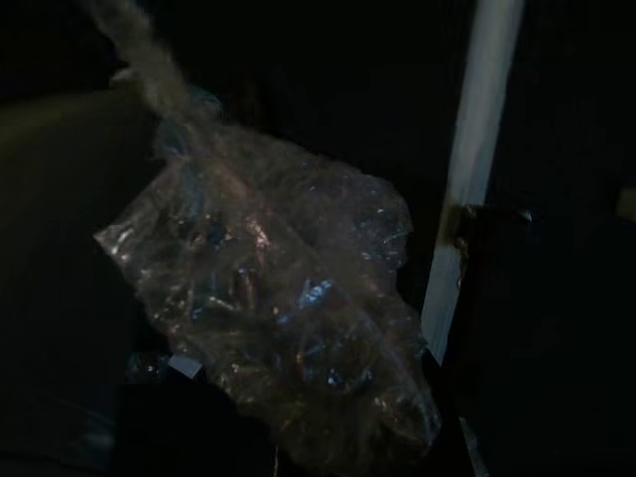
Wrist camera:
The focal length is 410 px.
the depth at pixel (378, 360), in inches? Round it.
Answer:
3 inches
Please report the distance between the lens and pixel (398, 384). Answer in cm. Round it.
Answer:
7 centimeters
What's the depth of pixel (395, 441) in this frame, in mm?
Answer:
69 millimeters
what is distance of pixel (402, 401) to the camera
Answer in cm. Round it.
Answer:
7 centimeters
